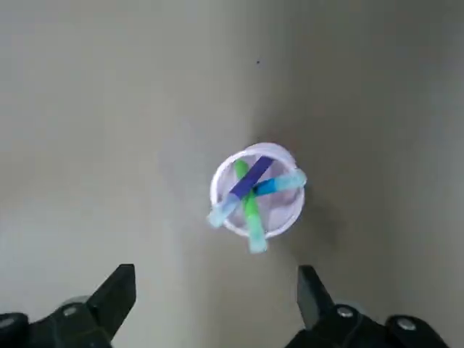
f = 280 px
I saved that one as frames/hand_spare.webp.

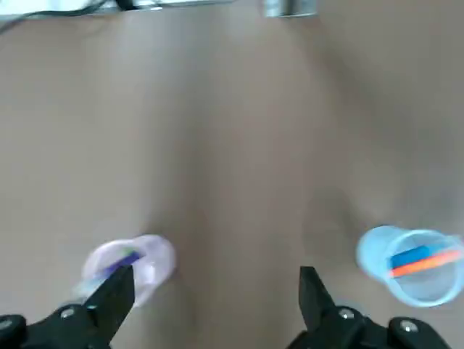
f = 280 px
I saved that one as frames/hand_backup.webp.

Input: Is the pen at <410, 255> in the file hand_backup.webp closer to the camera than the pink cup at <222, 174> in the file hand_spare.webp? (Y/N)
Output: N
